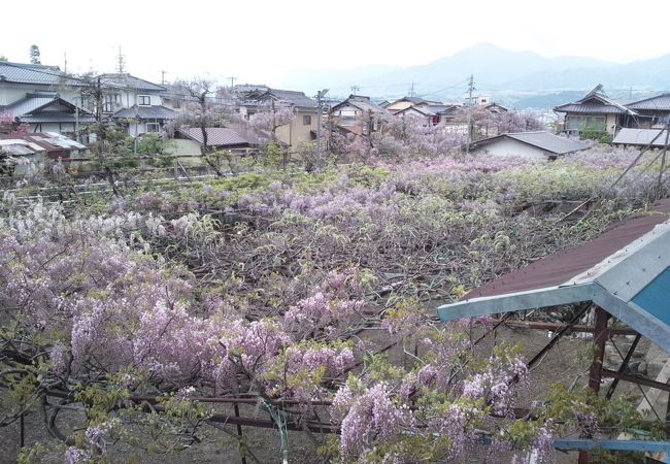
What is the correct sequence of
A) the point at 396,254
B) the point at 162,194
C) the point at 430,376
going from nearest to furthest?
the point at 430,376, the point at 396,254, the point at 162,194

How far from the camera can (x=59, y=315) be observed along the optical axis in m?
4.72

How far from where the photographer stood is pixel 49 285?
16.7 feet

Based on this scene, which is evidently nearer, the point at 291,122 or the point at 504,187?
the point at 504,187

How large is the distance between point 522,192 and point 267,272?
30.1 ft

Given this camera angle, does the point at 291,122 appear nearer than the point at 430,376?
No

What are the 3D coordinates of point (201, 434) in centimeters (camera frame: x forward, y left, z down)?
(419, 102, 154)

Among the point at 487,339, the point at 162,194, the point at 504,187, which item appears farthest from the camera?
the point at 504,187

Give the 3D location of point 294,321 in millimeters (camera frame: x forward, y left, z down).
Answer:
(5078, 376, 823)

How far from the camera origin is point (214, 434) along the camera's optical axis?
19.5 ft

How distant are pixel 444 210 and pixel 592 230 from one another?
265cm

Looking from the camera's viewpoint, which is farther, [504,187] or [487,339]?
[504,187]

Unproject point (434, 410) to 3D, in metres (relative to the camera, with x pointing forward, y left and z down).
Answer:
(3.01, -0.54, 0.98)

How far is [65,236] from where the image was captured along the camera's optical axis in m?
7.15

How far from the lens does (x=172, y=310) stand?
14.7ft

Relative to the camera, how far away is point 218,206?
1222 cm

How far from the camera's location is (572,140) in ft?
104

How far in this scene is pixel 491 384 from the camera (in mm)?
3195

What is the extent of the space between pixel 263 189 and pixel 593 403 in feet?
37.4

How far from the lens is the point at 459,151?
92.5 feet

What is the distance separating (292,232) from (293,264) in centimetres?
170

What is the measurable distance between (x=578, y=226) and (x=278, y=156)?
13.1m

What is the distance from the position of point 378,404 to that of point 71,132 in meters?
27.1
